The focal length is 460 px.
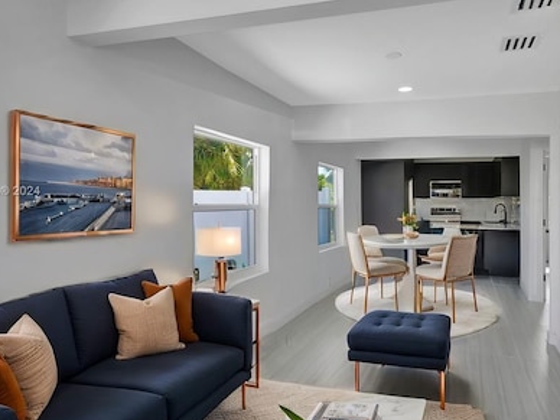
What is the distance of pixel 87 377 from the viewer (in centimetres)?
244

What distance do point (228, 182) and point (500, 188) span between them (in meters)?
6.06

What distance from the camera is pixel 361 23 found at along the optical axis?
2925 mm

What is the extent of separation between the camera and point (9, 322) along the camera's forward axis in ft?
7.31

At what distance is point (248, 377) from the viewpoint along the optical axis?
3027mm

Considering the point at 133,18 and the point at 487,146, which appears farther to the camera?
the point at 487,146

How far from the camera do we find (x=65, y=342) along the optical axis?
8.09ft

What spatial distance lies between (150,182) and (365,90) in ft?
7.89

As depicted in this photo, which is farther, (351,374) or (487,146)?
(487,146)

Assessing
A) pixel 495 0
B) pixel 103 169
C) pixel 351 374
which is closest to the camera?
pixel 495 0

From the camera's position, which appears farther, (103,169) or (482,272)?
(482,272)

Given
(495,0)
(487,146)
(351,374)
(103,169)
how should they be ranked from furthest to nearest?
(487,146) → (351,374) → (103,169) → (495,0)

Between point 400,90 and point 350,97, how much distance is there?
608 millimetres

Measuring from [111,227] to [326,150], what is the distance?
426 cm

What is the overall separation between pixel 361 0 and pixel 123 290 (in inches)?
83.9

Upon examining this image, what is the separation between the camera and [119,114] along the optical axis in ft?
10.1

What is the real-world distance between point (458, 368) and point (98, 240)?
9.57 ft

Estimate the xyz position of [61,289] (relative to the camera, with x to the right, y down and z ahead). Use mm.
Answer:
(-1160, 420, 2596)

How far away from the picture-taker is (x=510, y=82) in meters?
4.17

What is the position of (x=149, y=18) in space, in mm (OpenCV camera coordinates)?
(-682, -1017, 2462)

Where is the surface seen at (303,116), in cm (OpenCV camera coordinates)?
(30, -114, 551)

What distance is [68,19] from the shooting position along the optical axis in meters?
2.69

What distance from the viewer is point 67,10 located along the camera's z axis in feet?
8.82
